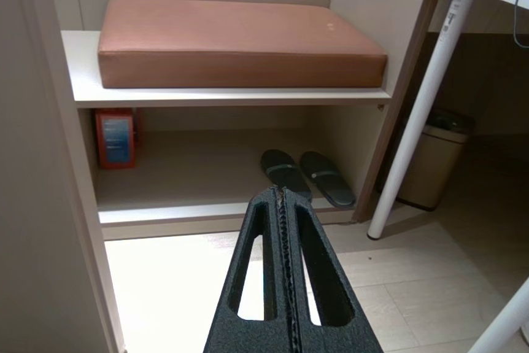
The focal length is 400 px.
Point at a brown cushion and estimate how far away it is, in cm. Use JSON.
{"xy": [177, 43], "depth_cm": 90.1}
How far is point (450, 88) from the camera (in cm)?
163.5
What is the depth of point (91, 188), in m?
0.597
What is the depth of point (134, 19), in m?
1.005
